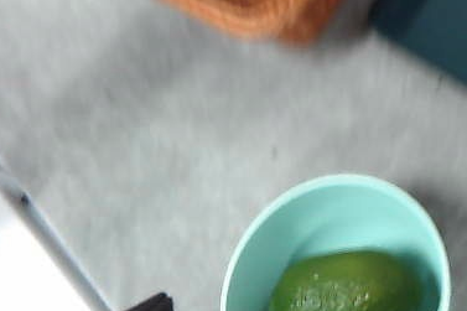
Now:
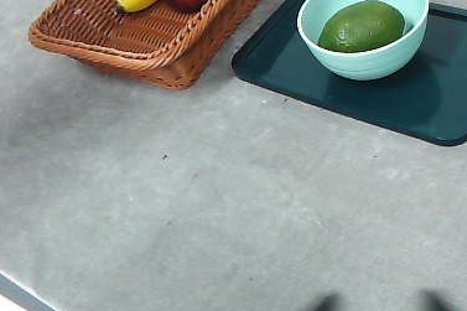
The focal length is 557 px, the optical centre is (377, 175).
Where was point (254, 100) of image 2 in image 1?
[395, 75]
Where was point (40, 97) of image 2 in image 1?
[142, 36]
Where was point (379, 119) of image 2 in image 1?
out of view
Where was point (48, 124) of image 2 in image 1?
[149, 78]
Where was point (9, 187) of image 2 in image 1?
[104, 164]
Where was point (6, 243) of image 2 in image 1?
[97, 245]
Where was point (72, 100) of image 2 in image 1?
[176, 46]
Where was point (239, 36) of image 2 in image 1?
out of view
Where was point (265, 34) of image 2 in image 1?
out of view
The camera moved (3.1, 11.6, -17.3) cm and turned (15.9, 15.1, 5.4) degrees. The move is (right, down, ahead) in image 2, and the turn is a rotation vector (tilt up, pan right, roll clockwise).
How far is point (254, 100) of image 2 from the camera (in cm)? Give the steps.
Match in image 1: (395, 75)
Lens distortion: small
Without the rotation = (395, 75) rotated by (-15.9, -15.1, -5.4) degrees = (243, 237)
Disparity in y = 237 - 100 = 137 px
Pixels from centre = 237 - 175 = 62 px
Depth = (focal length * move down - pixels from centre * move ahead) / disparity = (557 * 11.6 - 62 * (-17.3)) / 137 = (6461.2 - (-1072.6)) / 137 = 7533.8 / 137 = 55.0 cm
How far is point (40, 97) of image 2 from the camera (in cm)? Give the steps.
Match in image 1: (142, 36)
Lens distortion: small
Without the rotation = (142, 36) rotated by (-15.9, -15.1, -5.4) degrees = (-55, 218)
Disparity in y = 218 - 97 = 121 px
Pixels from centre = 218 - 175 = 43 px
Depth = (focal length * move down - pixels from centre * move ahead) / disparity = (557 * 11.6 - 43 * (-17.3)) / 121 = (6461.2 - (-743.9)) / 121 = 7205.1 / 121 = 59.5 cm
